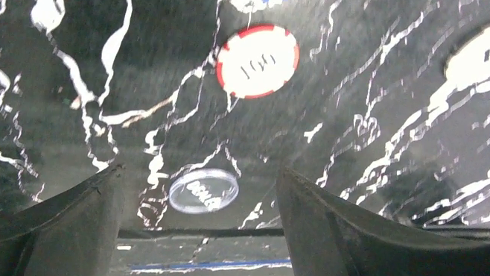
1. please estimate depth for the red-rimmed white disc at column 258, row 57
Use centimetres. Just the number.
15.3
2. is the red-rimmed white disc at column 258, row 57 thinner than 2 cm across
no
